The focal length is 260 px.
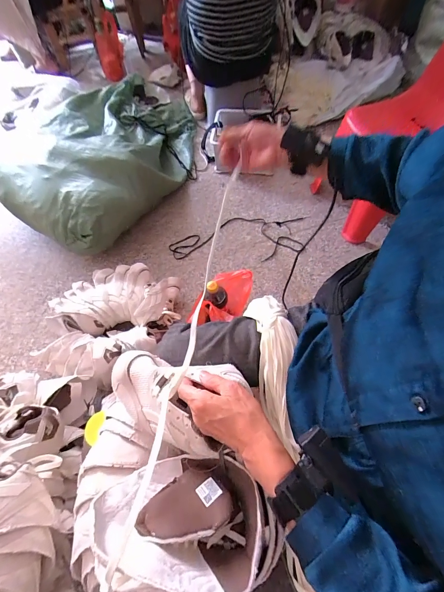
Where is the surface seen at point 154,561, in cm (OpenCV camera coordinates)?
(-6.4, 25.5, 25.4)

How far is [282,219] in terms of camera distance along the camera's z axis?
110.8 centimetres

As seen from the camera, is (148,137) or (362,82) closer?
(148,137)

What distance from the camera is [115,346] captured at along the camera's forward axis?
767 millimetres

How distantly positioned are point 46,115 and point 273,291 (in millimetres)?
1388

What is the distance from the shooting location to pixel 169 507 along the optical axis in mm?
324

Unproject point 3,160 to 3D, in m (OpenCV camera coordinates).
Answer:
(-1.171, -0.728, 1.419)

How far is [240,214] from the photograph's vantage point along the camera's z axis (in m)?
1.13

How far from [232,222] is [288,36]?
1.03m

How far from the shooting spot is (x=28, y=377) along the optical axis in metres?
0.60

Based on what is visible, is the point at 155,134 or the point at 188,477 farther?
the point at 155,134

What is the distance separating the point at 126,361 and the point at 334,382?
0.991 feet

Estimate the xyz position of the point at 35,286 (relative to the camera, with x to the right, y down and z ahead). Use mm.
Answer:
(-733, -36, 1040)

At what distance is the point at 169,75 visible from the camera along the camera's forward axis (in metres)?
1.60

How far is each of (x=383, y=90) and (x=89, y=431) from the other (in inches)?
76.17

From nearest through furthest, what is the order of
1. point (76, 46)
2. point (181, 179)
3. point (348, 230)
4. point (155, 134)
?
point (348, 230) → point (181, 179) → point (155, 134) → point (76, 46)

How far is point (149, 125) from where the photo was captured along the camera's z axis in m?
1.32

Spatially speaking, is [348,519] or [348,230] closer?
[348,519]

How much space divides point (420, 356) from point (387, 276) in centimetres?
9.5

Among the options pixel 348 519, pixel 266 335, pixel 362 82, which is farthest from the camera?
pixel 362 82

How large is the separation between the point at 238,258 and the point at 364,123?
643 millimetres

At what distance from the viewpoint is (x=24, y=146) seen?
4.353 ft

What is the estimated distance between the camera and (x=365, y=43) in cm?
148.9
